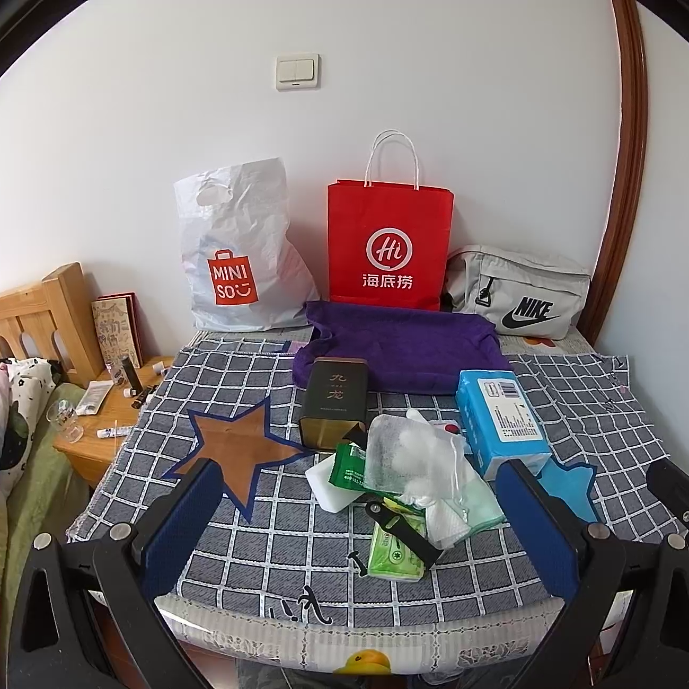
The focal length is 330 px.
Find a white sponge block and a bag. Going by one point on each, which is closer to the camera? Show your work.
White sponge block: at (332, 498), depth: about 31.7 cm
Bag: at (387, 233), depth: about 55.8 cm
Depths: 31.7 < 55.8
Closer: white sponge block
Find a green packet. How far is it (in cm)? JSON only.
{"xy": [393, 561], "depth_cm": 27.1}
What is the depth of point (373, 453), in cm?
33.5
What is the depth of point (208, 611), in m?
0.230
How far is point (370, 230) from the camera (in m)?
0.555
